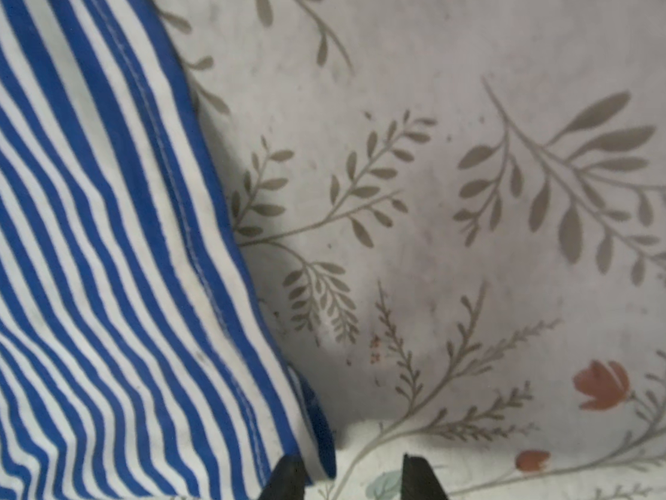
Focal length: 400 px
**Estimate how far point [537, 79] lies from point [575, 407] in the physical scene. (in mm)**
approx. 69 mm

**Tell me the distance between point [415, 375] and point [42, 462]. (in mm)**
approx. 128 mm

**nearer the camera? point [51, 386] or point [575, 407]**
point [575, 407]

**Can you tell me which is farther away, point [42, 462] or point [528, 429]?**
point [42, 462]

